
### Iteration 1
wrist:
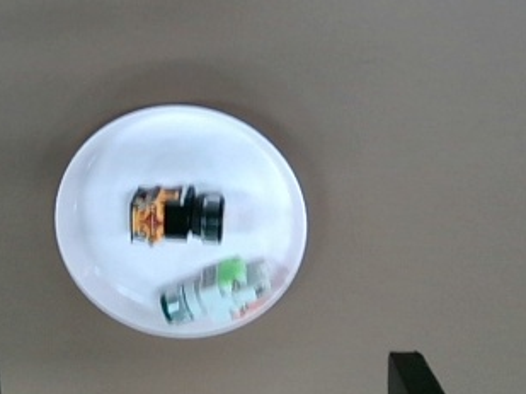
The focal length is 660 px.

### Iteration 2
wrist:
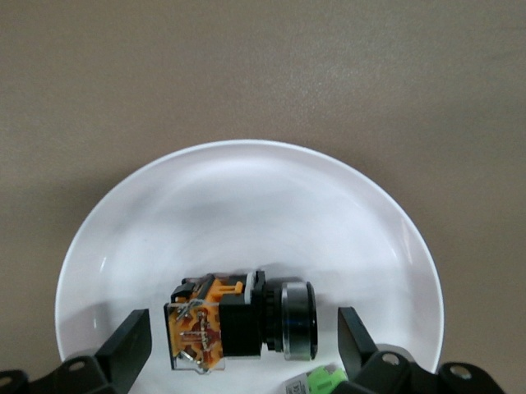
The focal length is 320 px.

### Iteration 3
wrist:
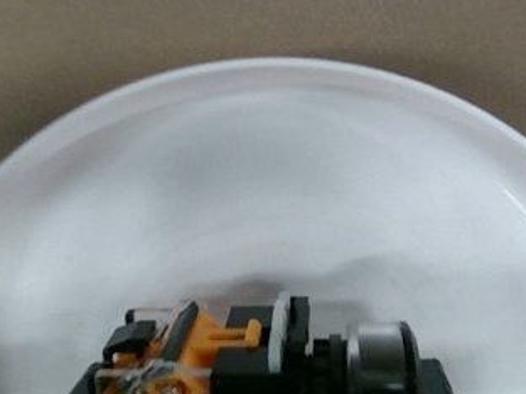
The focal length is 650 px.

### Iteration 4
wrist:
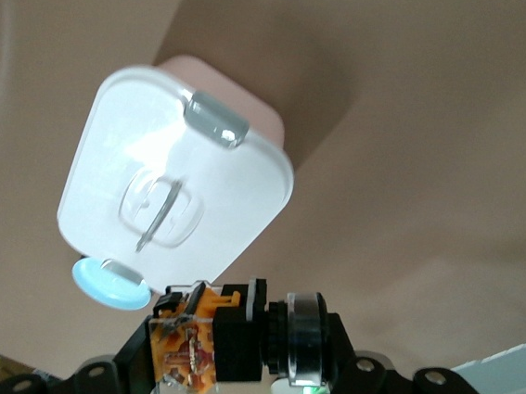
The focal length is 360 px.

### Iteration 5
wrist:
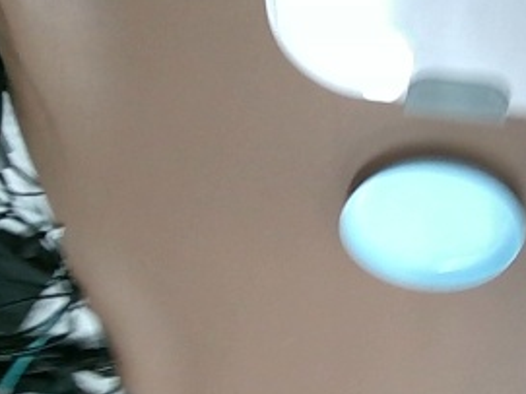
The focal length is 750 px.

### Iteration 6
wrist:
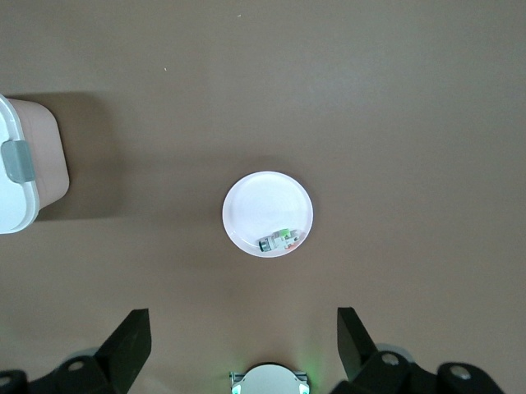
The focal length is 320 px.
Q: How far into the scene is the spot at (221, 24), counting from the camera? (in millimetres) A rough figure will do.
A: 572 mm from the camera.
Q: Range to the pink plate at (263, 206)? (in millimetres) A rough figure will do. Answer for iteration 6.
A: The depth is 655 mm.
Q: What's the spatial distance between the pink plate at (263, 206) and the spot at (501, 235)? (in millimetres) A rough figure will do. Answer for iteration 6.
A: About 504 mm apart.
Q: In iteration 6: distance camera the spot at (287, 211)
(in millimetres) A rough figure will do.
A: The camera is 656 mm from the spot at (287, 211).
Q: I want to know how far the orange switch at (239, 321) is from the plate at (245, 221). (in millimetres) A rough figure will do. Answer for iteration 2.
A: Straight line: 46 mm.
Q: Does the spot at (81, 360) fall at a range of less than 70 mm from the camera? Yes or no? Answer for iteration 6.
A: No
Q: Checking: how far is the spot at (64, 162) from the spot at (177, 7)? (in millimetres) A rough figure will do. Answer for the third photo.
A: Roughly 45 mm in a straight line.
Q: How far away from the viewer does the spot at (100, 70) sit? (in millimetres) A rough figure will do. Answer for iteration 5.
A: Around 726 mm.
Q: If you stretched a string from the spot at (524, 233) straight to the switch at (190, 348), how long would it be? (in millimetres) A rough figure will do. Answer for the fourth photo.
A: approx 631 mm
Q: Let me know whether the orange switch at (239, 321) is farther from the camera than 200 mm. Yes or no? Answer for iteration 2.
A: No
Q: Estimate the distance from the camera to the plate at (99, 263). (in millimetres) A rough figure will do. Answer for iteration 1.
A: About 506 mm from the camera.
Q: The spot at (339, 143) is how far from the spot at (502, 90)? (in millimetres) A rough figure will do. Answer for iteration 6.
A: Roughly 314 mm.
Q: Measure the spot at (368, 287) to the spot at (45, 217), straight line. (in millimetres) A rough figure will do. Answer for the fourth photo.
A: Close to 680 mm.
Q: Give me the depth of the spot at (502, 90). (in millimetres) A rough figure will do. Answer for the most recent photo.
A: The spot at (502, 90) sits about 586 mm away.
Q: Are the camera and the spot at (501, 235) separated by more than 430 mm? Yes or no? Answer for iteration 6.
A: Yes
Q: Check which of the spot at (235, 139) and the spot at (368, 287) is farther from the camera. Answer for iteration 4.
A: The spot at (368, 287), by depth.
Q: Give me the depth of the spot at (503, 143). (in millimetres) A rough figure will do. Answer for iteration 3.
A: 139 mm.
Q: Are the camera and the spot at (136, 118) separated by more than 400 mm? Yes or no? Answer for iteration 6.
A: Yes
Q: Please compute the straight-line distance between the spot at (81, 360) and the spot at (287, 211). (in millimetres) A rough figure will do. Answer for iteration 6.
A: Estimated: 562 mm.
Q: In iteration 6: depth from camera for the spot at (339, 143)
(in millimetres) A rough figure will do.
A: 622 mm or so.
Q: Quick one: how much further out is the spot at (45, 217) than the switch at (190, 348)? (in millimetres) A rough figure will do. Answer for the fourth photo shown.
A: The spot at (45, 217) is 616 mm farther back.
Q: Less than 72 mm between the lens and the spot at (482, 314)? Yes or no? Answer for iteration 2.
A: No
